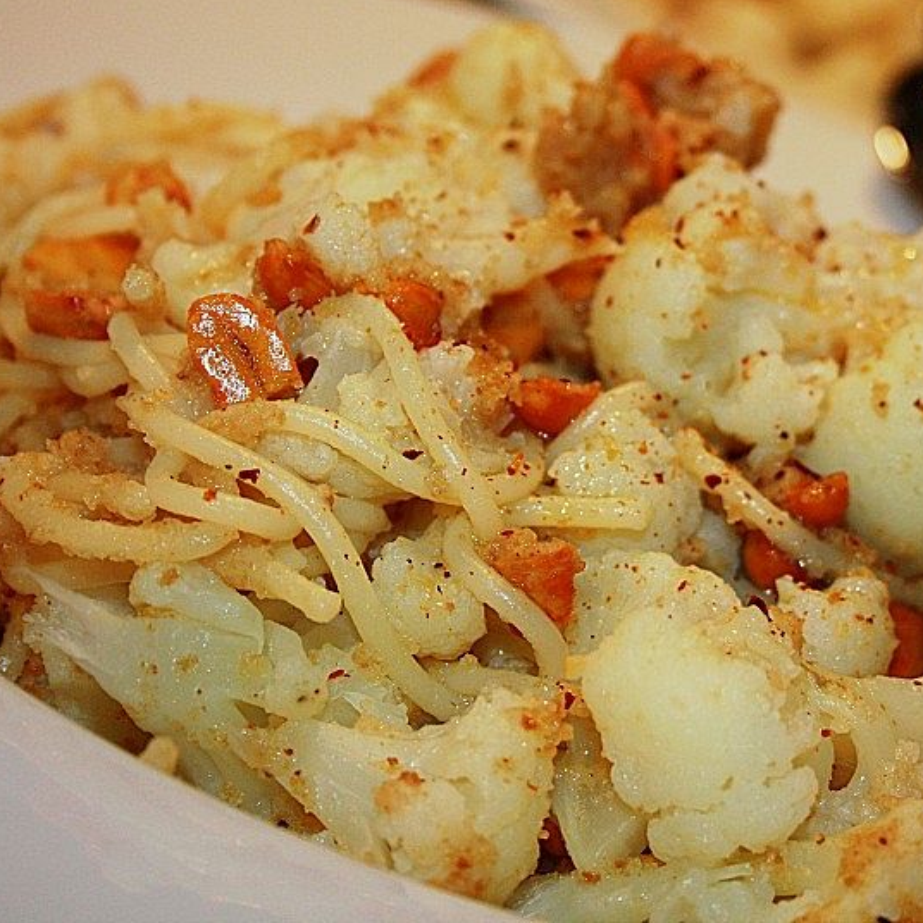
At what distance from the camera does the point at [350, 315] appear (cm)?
24.8
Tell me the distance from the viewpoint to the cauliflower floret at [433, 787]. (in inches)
8.7
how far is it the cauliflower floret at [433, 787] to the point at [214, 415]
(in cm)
4.7
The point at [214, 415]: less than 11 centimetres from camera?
No
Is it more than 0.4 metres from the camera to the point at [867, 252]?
No
